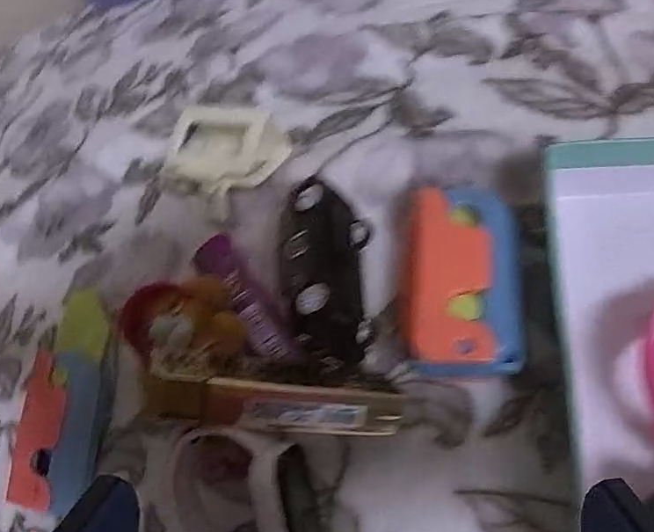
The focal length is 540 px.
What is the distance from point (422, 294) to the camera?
18.0cm

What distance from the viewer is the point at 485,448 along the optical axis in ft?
0.547

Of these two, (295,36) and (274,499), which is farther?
(295,36)

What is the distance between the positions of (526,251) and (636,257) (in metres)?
0.044

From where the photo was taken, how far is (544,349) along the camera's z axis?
178 millimetres

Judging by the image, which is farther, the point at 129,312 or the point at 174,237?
the point at 174,237

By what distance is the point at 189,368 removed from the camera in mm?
151

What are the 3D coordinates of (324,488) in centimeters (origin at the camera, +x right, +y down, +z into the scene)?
(-0.1, 7.6, 17.4)

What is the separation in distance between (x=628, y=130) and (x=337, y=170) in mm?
137

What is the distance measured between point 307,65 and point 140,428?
201 millimetres

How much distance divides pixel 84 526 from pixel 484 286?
0.142 metres

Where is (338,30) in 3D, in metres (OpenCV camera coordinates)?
(0.006, -0.142, 0.303)

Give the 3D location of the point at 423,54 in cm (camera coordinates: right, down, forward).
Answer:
(5.0, -11.4, 27.2)

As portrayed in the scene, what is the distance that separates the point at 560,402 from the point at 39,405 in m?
0.205

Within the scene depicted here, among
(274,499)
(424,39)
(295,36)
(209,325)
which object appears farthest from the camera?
(295,36)

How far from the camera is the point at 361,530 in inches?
6.42

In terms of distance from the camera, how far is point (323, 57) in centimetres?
27.8

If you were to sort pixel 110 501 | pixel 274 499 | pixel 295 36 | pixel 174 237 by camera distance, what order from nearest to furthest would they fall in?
pixel 110 501 < pixel 274 499 < pixel 174 237 < pixel 295 36

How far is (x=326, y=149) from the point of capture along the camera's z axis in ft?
0.829

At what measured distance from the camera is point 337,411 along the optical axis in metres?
0.161

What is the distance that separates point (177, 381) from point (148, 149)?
0.606 feet

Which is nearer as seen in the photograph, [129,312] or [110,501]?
[110,501]

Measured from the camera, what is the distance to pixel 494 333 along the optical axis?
0.550 feet
